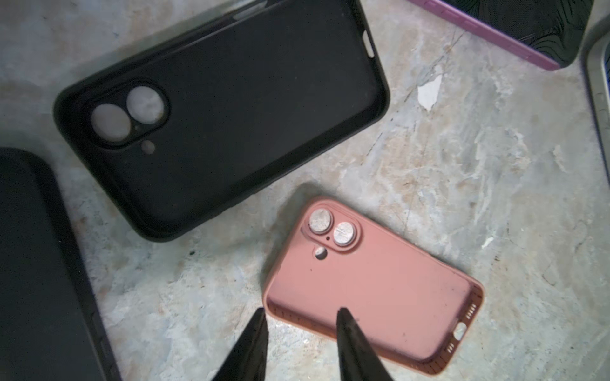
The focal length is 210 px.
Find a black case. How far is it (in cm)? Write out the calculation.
Position in the image: (224, 121)
Edge pixels: (91, 174), (366, 19)
Span in pixels = √((366 − 91)² + (174 − 19)²) = 316 px
Actual span ≈ 15.3 cm
Depth = focal length × actual span / span in pixels = 210 × 15.3 / 316 = 10.2 cm
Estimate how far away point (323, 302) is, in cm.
14.0
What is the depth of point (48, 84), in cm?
9.7
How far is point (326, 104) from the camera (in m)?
0.119
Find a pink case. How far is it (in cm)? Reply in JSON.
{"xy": [372, 290], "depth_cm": 14.6}
